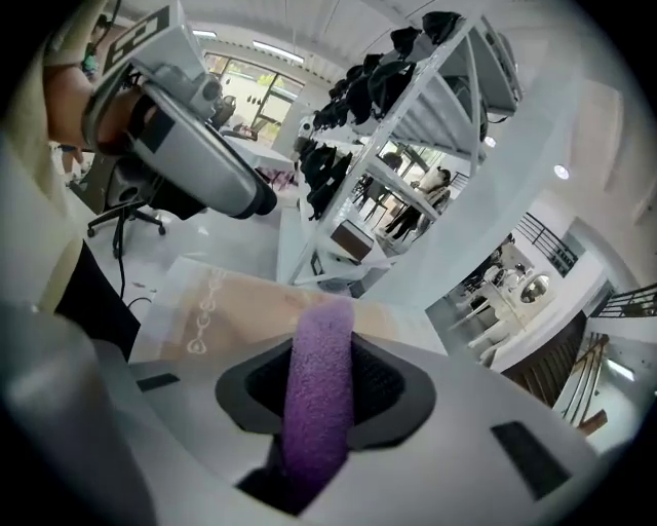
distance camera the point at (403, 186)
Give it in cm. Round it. 55 centimeters
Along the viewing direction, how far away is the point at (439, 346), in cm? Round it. 33 centimeters
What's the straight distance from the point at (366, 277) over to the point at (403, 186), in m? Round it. 0.87 meters
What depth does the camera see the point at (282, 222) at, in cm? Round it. 147 centimeters
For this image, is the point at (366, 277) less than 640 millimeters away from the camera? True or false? false
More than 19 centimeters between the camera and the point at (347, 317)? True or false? false
